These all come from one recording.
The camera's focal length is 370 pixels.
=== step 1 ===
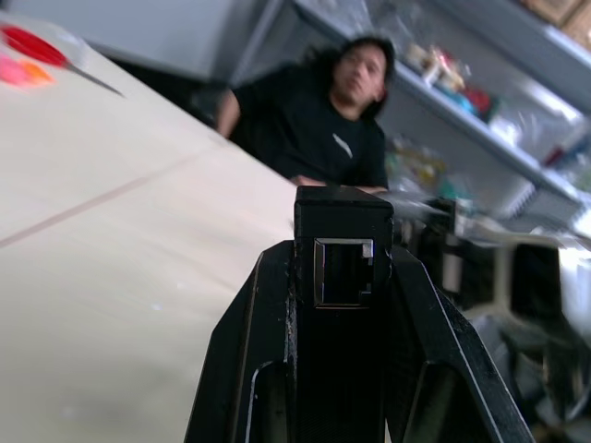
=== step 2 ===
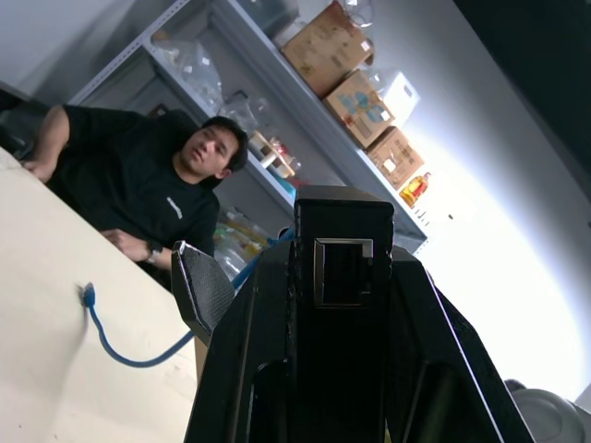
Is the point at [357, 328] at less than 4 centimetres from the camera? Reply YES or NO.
NO
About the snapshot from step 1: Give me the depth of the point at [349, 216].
8.1 centimetres
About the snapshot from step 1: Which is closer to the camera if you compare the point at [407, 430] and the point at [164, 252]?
the point at [407, 430]
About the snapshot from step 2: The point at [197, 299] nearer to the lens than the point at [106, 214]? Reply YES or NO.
YES
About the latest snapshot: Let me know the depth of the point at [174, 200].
118.6 centimetres
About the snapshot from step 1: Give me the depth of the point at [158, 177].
41.5 centimetres
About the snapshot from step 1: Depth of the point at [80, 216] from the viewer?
28.8 centimetres
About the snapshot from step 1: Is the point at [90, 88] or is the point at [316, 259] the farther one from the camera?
the point at [90, 88]
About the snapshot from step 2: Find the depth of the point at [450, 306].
7.4 centimetres
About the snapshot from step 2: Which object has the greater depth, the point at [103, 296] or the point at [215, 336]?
the point at [103, 296]
